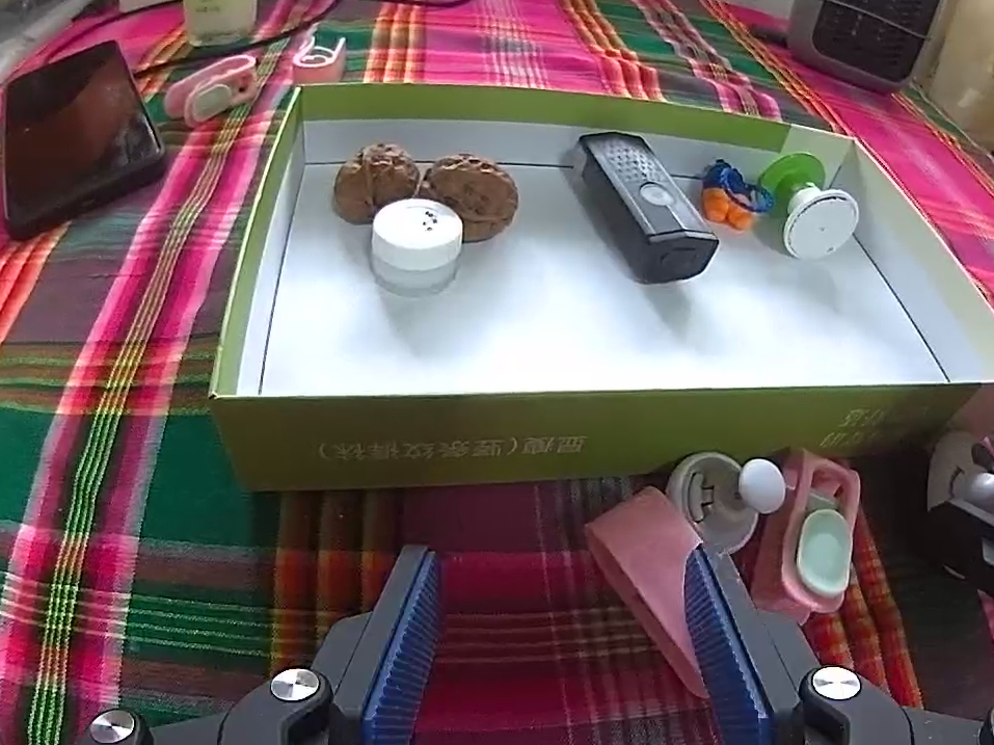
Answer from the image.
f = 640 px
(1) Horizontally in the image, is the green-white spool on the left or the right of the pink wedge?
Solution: Right
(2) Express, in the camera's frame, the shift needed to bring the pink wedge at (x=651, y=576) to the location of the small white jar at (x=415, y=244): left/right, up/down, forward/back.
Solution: Left 2.4 inches / up 3.2 inches / forward 1.7 inches
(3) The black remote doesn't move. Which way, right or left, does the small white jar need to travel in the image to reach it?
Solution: Right
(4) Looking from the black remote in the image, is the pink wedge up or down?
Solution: Down
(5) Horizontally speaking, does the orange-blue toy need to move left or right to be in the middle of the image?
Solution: Left
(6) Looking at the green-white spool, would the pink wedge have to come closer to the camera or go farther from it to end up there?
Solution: Farther
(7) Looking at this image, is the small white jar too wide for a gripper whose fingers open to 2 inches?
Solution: No
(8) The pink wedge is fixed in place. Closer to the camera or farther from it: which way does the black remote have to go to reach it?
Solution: Closer
